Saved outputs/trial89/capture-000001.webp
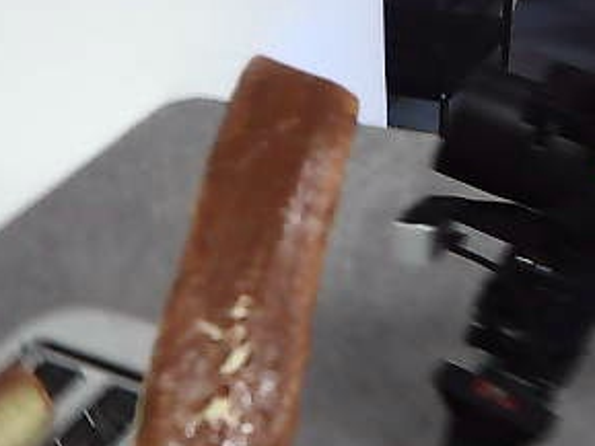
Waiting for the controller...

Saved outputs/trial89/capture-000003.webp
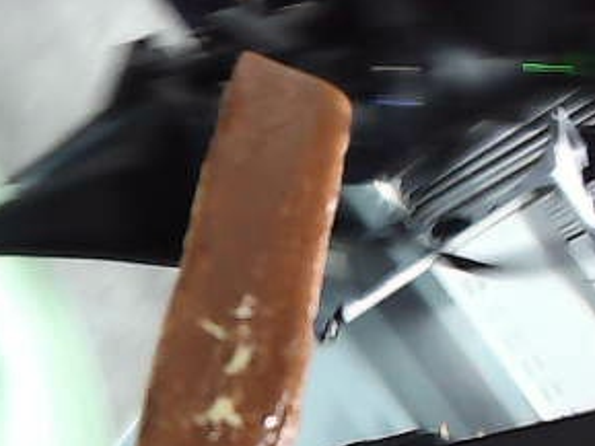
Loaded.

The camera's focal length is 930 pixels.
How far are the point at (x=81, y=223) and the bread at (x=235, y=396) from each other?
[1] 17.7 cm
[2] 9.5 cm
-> 1
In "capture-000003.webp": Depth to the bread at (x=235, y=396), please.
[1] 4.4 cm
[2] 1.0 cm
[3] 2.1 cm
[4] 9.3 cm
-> 4
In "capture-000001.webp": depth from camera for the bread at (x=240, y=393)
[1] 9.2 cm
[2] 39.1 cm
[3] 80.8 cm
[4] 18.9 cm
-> 1
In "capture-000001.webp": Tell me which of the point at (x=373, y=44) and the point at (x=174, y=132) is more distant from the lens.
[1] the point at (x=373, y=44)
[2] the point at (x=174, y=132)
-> 1
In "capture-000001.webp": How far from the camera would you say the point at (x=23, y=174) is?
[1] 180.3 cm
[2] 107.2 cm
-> 2
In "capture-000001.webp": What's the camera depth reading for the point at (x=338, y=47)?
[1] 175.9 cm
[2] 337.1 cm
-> 1
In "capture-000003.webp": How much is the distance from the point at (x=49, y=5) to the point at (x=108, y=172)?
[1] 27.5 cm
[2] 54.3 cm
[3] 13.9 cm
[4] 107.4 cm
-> 2
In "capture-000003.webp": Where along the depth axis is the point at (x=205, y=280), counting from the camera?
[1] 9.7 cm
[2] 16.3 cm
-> 1
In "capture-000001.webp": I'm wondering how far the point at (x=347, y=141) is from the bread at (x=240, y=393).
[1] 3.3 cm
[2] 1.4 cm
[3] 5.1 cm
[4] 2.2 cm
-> 1
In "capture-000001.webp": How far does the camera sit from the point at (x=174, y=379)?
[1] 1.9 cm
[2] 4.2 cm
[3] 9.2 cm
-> 3
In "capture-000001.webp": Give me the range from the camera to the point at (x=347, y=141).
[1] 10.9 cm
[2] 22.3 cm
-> 1
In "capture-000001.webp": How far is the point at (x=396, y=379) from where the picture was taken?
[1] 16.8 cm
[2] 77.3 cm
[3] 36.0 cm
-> 2
